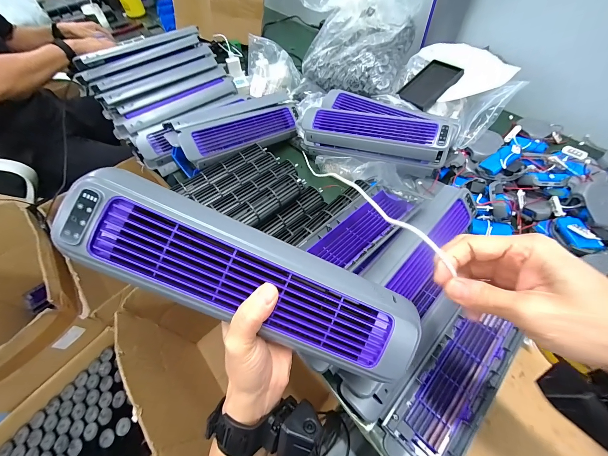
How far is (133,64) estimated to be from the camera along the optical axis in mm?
594

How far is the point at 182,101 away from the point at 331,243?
52.2cm

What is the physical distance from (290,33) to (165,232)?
109.9 cm

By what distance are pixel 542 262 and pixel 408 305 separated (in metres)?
0.10

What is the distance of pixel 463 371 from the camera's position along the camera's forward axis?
36.1cm

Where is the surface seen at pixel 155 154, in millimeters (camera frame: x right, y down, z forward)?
(-333, -164, 575)

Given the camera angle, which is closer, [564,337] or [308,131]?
[564,337]

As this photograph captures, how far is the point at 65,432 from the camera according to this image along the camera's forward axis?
70.2 centimetres

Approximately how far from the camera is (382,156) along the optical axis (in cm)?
54.2

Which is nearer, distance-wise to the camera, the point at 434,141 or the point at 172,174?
the point at 434,141

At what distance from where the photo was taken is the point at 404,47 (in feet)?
2.16

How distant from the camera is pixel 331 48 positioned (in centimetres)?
64.1

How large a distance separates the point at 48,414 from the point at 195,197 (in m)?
0.84

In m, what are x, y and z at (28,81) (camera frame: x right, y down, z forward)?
(-0.710, -0.379, 0.662)

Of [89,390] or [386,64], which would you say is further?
[89,390]

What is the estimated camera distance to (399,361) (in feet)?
0.74

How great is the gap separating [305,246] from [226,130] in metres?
0.34

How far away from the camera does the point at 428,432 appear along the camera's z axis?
12.81 inches

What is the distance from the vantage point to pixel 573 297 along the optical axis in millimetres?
156

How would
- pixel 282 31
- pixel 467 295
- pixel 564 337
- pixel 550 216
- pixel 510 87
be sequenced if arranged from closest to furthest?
pixel 564 337
pixel 467 295
pixel 550 216
pixel 510 87
pixel 282 31

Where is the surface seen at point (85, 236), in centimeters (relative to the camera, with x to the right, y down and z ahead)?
(-16.2, 0.6, 19.1)

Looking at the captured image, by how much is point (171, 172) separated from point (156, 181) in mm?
387

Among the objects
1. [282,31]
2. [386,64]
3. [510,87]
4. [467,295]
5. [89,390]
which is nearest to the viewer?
[467,295]
